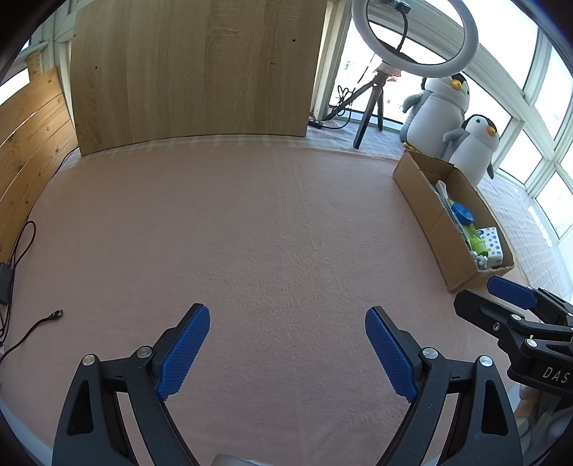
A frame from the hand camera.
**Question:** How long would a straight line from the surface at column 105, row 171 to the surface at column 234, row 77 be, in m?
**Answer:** 0.301

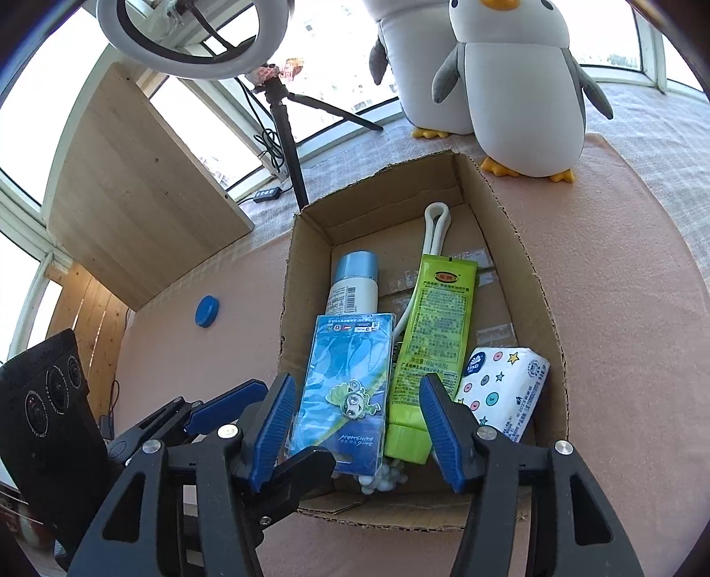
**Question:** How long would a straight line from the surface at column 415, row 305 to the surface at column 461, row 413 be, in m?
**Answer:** 0.112

